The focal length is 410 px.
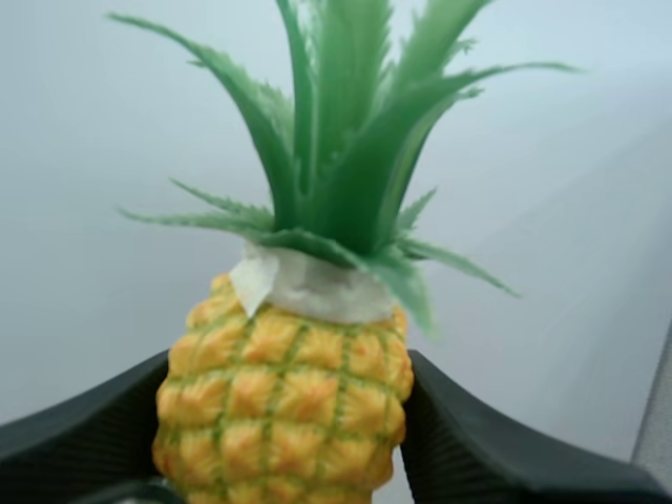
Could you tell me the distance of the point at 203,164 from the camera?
1.074 ft

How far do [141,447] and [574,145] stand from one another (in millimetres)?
376

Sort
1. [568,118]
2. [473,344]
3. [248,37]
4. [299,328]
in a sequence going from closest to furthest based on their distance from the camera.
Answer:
1. [299,328]
2. [248,37]
3. [568,118]
4. [473,344]

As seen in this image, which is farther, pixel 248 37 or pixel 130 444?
pixel 248 37

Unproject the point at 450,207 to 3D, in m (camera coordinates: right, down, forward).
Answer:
(0.097, -0.042, 0.352)

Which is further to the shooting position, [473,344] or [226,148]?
[473,344]

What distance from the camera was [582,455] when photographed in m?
0.062

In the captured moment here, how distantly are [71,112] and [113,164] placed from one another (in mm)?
46

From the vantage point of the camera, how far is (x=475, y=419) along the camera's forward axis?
7.8cm

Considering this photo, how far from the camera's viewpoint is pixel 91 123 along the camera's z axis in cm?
31.2

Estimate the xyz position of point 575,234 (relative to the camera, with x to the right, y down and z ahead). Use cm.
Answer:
(21.5, -2.0, 36.7)

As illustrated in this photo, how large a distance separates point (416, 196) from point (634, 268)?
22.7cm

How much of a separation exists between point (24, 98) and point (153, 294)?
17.7 cm

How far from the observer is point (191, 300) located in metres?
0.358

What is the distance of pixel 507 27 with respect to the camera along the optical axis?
31.1 cm

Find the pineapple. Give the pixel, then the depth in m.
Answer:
[282,395], 0.083 m

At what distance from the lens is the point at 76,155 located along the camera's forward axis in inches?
12.52

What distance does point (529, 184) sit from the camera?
1.147 ft
